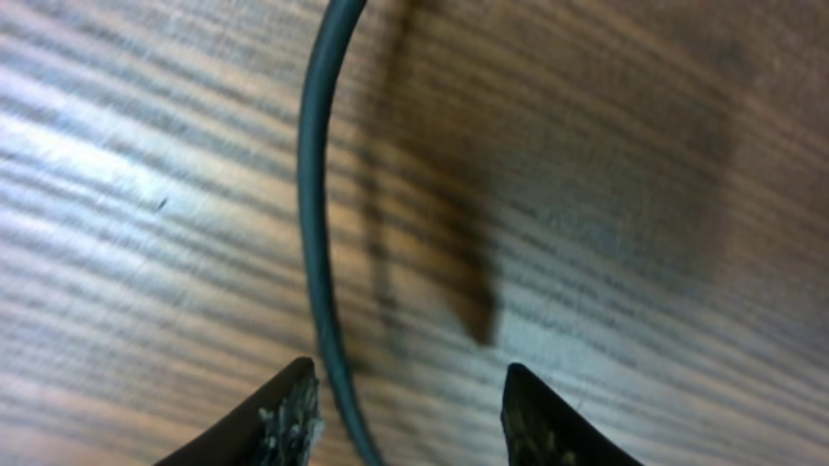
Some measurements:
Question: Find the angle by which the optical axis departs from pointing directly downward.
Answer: 29 deg

